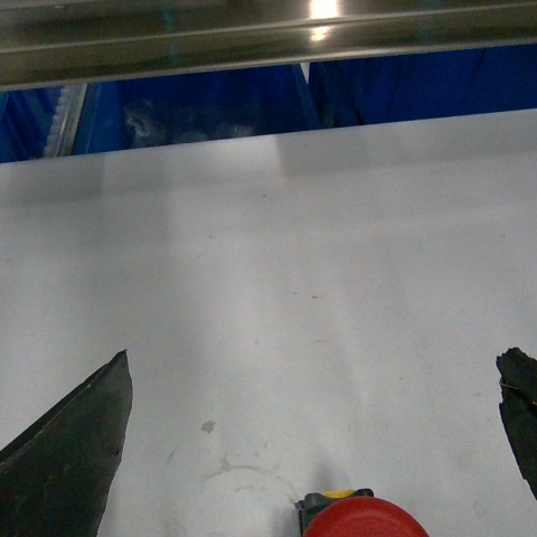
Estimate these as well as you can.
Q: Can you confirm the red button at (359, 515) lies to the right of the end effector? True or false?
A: True.
